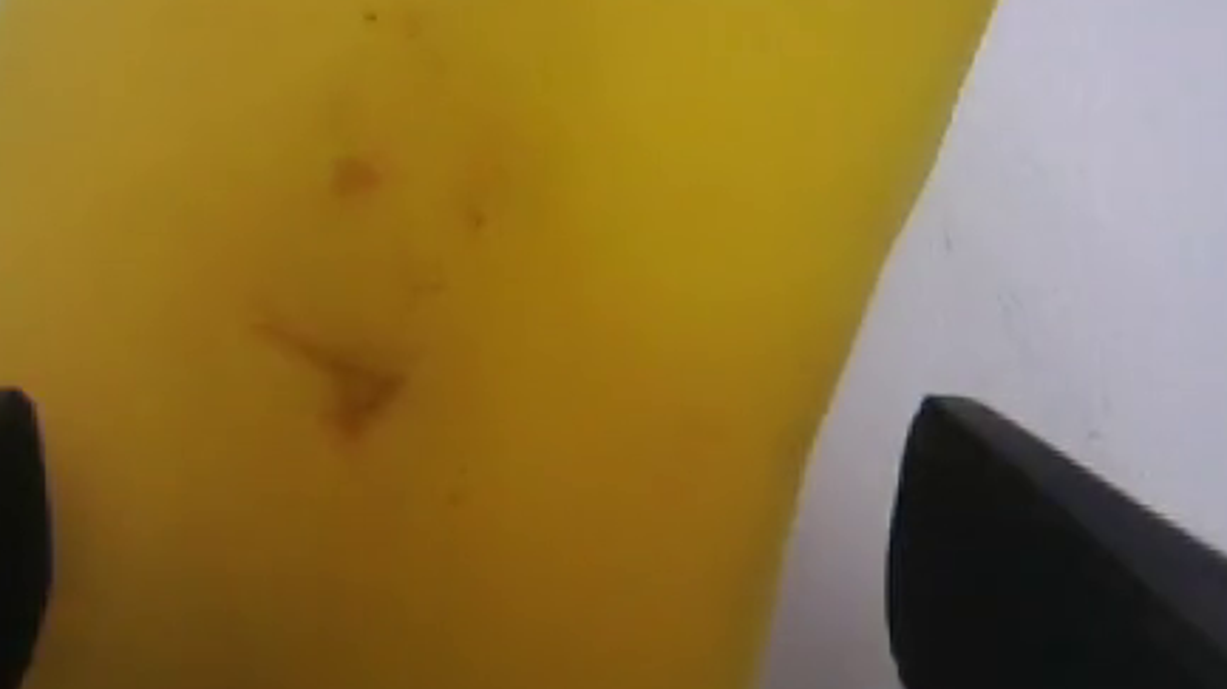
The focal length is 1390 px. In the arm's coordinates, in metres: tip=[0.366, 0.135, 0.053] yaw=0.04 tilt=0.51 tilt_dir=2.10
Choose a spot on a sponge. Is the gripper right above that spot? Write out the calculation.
Sponge: at (429, 259)
Spot straight below the gripper: (497, 545)
Error right in the picture ≈ -0.007 m
Error up in the picture ≈ 0.027 m
Picture right, in the arm's axes = (cos(yaw), sin(yaw)) = (cos(0.04), sin(0.04)) = (0.999, 0.040)
Picture up, in the arm's axes = (-sin(yaw), cos(yaw)) = (-0.040, 0.999)
Move = error right × picture right + error up × picture up = -0.007 × (0.999, 0.040) + 0.027 × (-0.040, 0.999) = (-0.008, 0.027) m
Goal = tip + move = (0.366, 0.135) + (-0.008, 0.027) = (0.358, 0.162) m
Length of the move = √((-0.008)² + 0.027²) = 0.028 m
Lined up (within 0.02 m)? 0.028 ≥ 0.02, so no
